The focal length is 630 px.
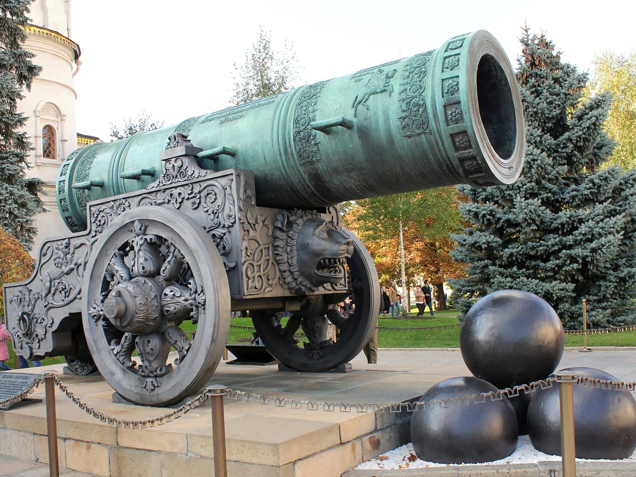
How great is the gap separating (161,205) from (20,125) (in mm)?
12837

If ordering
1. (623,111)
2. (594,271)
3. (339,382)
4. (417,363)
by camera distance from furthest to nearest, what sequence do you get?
(623,111) → (594,271) → (417,363) → (339,382)

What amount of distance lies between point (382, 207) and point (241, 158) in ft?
61.2

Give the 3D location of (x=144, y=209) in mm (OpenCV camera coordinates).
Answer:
(-1235, -203, 4489)

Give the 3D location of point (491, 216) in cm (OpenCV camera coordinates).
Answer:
(360, -45, 1310)

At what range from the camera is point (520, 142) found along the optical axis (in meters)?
4.13

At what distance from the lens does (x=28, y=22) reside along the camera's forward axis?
20193mm

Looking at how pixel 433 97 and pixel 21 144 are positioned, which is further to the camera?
pixel 21 144

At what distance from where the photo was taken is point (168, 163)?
4731mm

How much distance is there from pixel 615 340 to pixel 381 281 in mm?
21170

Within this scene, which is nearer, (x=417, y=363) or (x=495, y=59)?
(x=495, y=59)

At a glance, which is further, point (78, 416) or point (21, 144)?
point (21, 144)

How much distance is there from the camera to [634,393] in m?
6.14

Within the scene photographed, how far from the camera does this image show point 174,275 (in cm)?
436

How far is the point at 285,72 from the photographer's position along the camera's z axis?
25.5 meters

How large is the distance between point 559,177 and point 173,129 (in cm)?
1001

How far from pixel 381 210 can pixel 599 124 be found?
34.8ft

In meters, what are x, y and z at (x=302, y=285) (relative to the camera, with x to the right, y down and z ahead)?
(-0.12, 0.35, 4.70)

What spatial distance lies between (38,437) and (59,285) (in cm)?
142

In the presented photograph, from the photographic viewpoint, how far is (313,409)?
157 inches

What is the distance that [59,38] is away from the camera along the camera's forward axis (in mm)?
22256

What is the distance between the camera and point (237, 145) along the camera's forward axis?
4676mm

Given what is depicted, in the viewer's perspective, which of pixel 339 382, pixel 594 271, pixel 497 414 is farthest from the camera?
pixel 594 271
